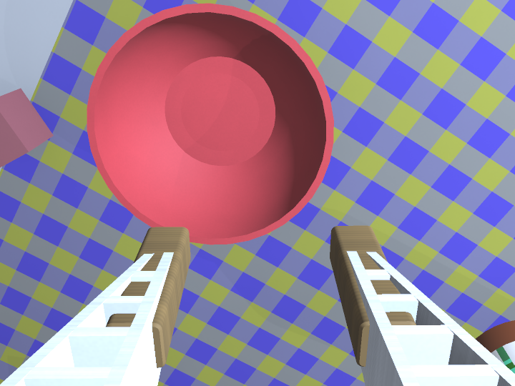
**How much space is there between your fingertips and the bowl @ column 210, row 123?
a: 25 centimetres b: 37 centimetres c: 12 centimetres d: 17 centimetres**
c

**Tell me the gap between the fingertips and the block @ column 19, row 126.
a: 22 centimetres b: 15 centimetres c: 7 centimetres d: 10 centimetres**
b

**how to center the jaws on point column 115, row 23? left or right, up or down, how much
a: left 6 centimetres; down 4 centimetres b: left 6 centimetres; up 4 centimetres c: right 6 centimetres; up 4 centimetres d: right 6 centimetres; down 4 centimetres**
b

